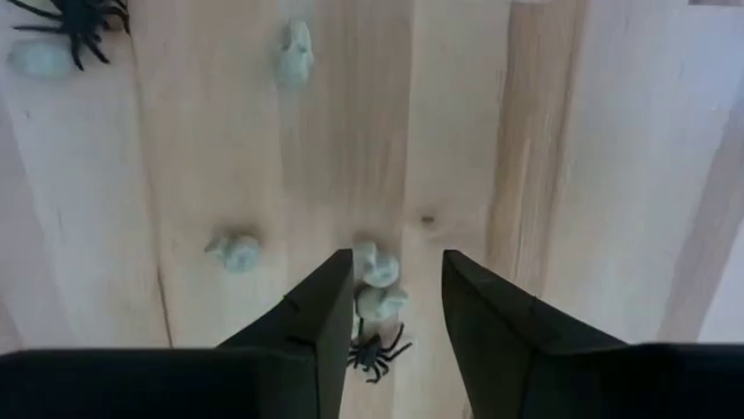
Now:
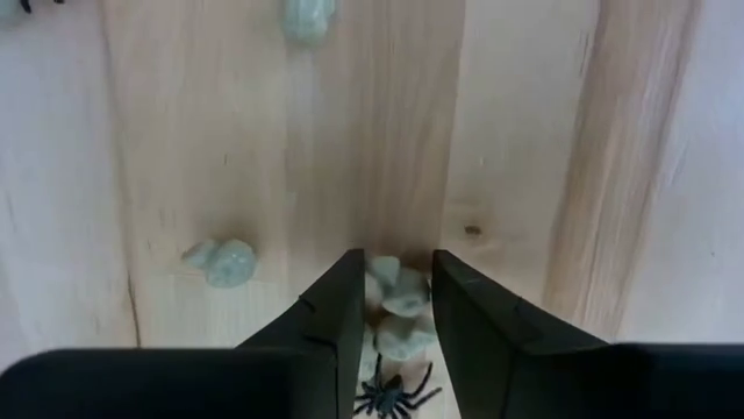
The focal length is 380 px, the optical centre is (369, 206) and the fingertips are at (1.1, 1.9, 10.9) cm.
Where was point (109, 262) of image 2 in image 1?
[141, 258]
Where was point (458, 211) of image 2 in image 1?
[416, 206]
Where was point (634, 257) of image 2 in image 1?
[549, 235]
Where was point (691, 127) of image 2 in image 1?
[579, 138]
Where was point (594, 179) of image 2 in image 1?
[515, 177]
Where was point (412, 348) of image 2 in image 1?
[386, 311]
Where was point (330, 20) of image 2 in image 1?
[312, 71]
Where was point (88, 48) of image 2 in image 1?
[125, 96]
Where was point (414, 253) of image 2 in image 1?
[385, 239]
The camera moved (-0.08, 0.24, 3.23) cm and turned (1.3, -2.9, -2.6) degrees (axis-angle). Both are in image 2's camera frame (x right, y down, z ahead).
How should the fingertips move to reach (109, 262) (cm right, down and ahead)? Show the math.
Match in image 1: (141, 258)
Lens distortion: small
With the camera's turn undone = (141, 258) rotated by (-1.3, 2.9, 2.6) degrees = (164, 255)
Disparity in x = 164 − 109 = 55 px
Pixels from centre = 164 − 369 = -205 px
Depth = (focal length × move right − pixels from centre × move ahead) / disparity = (380 × (-0.08) − (-205) × 3.23) / 55 = (-30.4 − (-662.15)) / 55 = 631.75 / 55 = 11.5 cm
Right of the camera = (x − centre x) × depth / focal length = (109 − 369) × 11.5 / 380 = -7.9 cm
Down from the camera = (y − centre y) × depth / focal length = (262 − 206) × 11.5 / 380 = 1.7 cm
From the fingertips = (right, down, depth) − fingertips = (-7.9, 1.7, 11.5) − (1.1, 1.9, 10.9) = (-9.0, -0.2, 0.6) cm
Between the fingers? no
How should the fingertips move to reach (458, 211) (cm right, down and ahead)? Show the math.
Match in image 1: (416, 206)
Lens distortion: small
With the camera's turn undone = (416, 206) rotated by (-1.3, 2.9, 2.6) degrees = (435, 217)
Disparity in x = 435 − 458 = -23 px
Pixels from centre = 435 − 369 = 66 px
Depth = (focal length × move right − pixels from centre × move ahead) / disparity = (380 × (-0.08) − 66 × 3.23) / (-23) = (-30.4 − 213.18) / (-23) = -243.58 / (-23) = 10.6 cm
Right of the camera = (x − centre x) × depth / focal length = (458 − 369) × 10.6 / 380 = 2.5 cm
Down from the camera = (y − centre y) × depth / focal length = (211 − 206) × 10.6 / 380 = 0.1 cm
From the fingertips = (right, down, depth) − fingertips = (2.5, 0.1, 10.6) − (1.1, 1.9, 10.9) = (1.4, -1.8, -0.3) cm
Between the fingers? maybe
